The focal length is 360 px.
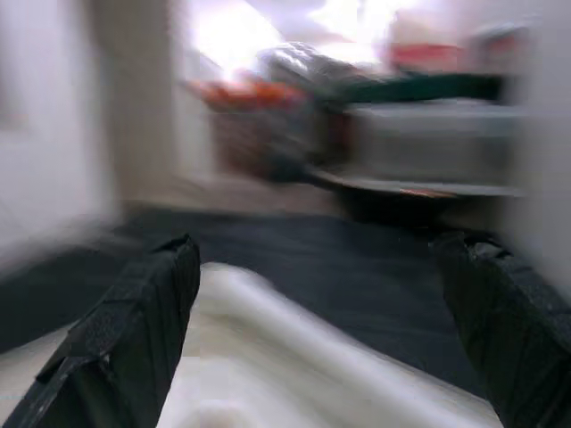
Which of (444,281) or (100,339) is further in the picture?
(444,281)

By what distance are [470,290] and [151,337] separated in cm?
7.2

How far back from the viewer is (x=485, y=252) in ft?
0.276

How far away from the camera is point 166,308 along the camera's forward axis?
0.079m

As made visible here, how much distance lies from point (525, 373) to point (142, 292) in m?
0.075

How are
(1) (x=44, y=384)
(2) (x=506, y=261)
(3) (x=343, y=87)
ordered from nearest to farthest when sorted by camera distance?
(1) (x=44, y=384)
(2) (x=506, y=261)
(3) (x=343, y=87)

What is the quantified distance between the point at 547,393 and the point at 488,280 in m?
0.023

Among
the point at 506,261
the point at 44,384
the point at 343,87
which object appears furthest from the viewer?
the point at 343,87

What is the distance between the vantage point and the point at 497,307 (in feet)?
0.248

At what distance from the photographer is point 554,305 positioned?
67 millimetres

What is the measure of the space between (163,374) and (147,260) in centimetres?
2.5

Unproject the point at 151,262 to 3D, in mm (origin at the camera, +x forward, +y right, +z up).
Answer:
(83, -31, -12)

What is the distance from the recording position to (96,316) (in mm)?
66

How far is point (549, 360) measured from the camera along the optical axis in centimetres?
6.2

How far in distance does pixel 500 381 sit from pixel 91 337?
80 millimetres

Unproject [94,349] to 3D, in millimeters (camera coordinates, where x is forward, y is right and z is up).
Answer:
(59, -31, -23)

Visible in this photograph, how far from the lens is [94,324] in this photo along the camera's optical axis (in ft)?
0.211

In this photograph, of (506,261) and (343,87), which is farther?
(343,87)

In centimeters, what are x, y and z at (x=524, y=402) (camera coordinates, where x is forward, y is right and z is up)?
(6.9, 4.6, -3.6)

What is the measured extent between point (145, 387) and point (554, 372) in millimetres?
74

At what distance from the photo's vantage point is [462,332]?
8.9 cm

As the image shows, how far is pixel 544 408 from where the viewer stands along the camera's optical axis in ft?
0.212

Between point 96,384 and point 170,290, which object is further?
point 170,290
